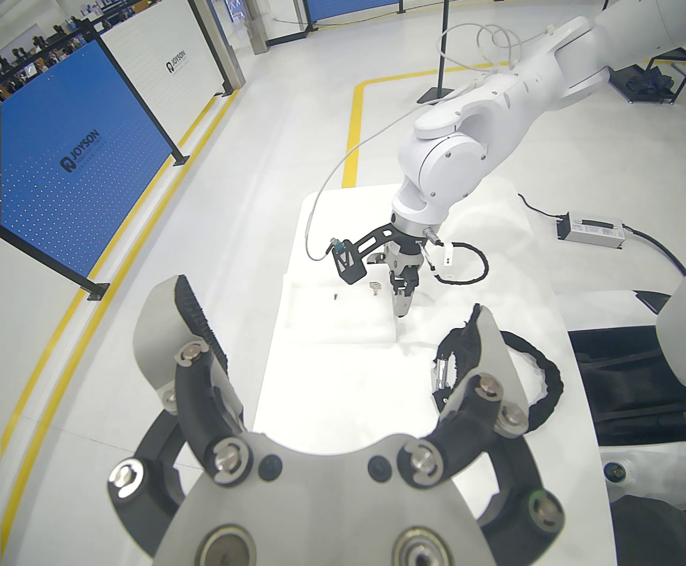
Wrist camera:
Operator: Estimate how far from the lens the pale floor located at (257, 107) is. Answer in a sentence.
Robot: I'd estimate 285 centimetres.
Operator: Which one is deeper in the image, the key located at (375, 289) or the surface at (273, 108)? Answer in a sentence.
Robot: It would be the surface at (273, 108).
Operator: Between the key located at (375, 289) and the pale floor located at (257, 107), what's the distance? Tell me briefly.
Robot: roughly 320 centimetres
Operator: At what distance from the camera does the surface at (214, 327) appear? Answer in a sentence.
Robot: That's 140 centimetres.
